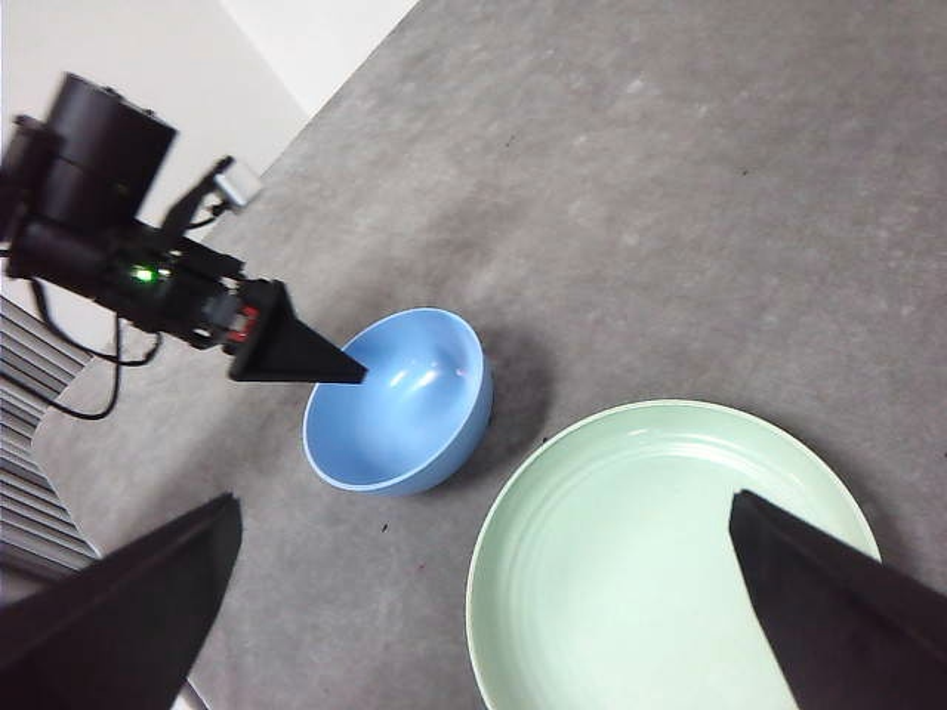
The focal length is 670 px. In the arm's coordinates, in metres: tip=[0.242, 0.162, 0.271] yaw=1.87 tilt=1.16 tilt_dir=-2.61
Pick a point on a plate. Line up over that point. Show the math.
Plate: pixel (610, 602)
Where the gripper would land: below the picture
Error right in the picture ≈ -0.049 m
Error up in the picture ≈ 0.075 m
Picture right, in the arm's axes = (cos(yaw), sin(yaw)) = (cos(1.87), sin(1.87)) = (-0.295, 0.956)
Picture up, in the arm's axes = (-sin(yaw), cos(yaw)) = (-0.956, -0.295)
Move = error right × picture right + error up × picture up = -0.049 × (-0.295, 0.956) + 0.075 × (-0.956, -0.295) = (-0.057, -0.069) m
Goal = tip + move = (0.242, 0.162) + (-0.057, -0.069) = (0.185, 0.093) m
Length of the move = √((-0.057)² + (-0.069)²) = 0.089 m
Lined up already (within 0.02 m)? 0.089 ≥ 0.02, so no
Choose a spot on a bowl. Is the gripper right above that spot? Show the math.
Bowl: pixel (389, 435)
Where the gripper would land: below the picture
Error right in the picture ≈ -0.185 m
Error up in the picture ≈ 0.206 m
Picture right, in the arm's axes = (cos(yaw), sin(yaw)) = (cos(1.87), sin(1.87)) = (-0.295, 0.956)
Picture up, in the arm's axes = (-sin(yaw), cos(yaw)) = (-0.956, -0.295)
Move = error right × picture right + error up × picture up = -0.185 × (-0.295, 0.956) + 0.206 × (-0.956, -0.295) = (-0.142, -0.238) m
Goal = tip + move = (0.242, 0.162) + (-0.142, -0.238) = (0.100, -0.076) m
Length of the move = √((-0.142)² + (-0.238)²) = 0.277 m
Lined up (within 0.02 m)? 0.277 ≥ 0.02, so no
